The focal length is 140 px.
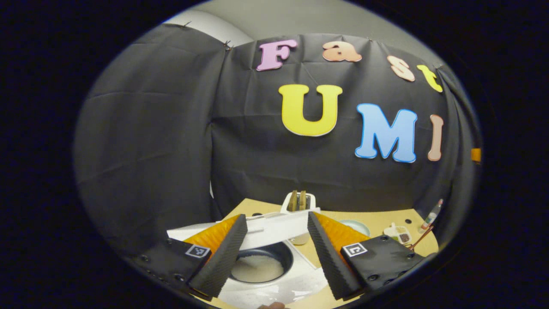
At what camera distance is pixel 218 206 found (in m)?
1.064

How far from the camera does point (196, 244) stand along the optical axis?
0.242 feet

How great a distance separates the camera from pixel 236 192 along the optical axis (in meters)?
0.936

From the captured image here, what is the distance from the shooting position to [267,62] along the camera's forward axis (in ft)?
2.433

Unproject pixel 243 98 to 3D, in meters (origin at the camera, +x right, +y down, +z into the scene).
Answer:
(-0.207, -0.440, 0.817)

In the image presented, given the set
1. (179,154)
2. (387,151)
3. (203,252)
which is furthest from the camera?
(179,154)

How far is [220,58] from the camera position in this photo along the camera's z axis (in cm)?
79.7

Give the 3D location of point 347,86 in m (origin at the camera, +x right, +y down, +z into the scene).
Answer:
(0.395, -0.439, 0.577)

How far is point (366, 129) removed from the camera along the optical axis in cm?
56.4

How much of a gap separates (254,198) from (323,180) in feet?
1.580

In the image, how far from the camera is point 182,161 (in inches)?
27.89

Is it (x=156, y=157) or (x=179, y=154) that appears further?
(x=179, y=154)

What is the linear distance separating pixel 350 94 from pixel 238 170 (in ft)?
2.804

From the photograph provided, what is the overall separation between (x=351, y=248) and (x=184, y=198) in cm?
95.3

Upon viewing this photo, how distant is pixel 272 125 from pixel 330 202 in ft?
1.998

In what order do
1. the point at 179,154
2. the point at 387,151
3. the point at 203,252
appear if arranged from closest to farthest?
the point at 203,252 → the point at 387,151 → the point at 179,154

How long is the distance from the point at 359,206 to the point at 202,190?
1.043m

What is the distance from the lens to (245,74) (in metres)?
0.803

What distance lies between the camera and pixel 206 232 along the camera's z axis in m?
0.097

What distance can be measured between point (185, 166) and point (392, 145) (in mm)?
1199

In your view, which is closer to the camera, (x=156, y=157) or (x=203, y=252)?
(x=203, y=252)

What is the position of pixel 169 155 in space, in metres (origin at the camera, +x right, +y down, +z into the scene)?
(-0.609, -0.013, 0.627)

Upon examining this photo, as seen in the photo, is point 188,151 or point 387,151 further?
point 188,151
